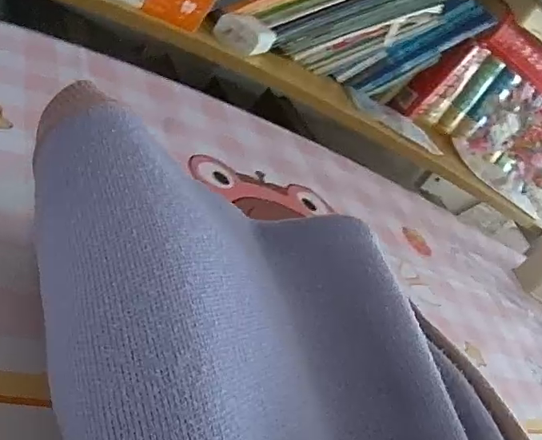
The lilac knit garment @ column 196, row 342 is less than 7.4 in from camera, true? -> Yes.
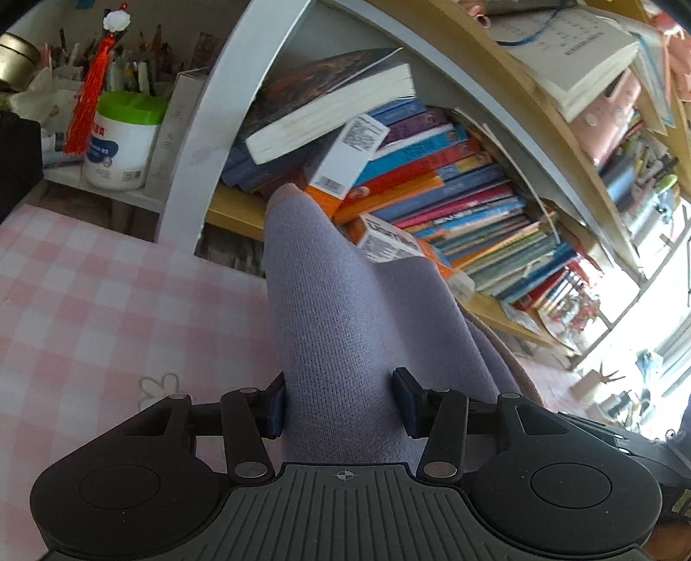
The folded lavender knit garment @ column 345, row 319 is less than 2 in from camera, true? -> No.
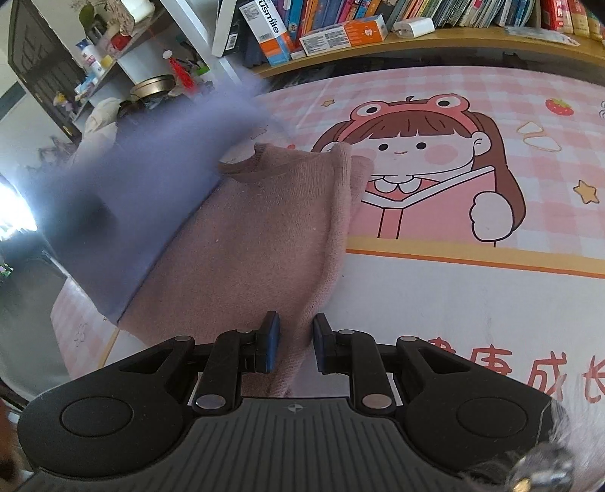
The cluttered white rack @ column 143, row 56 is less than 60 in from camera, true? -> Yes.
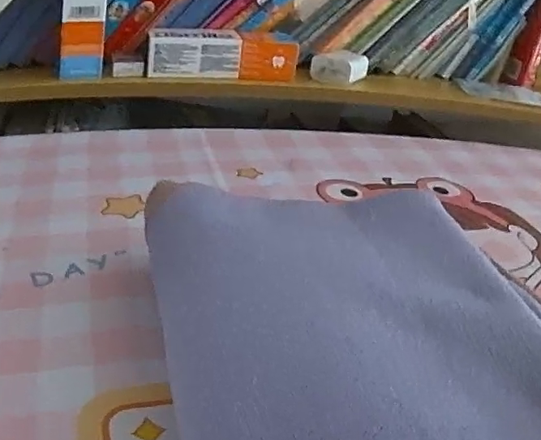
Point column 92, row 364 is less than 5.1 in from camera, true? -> No.
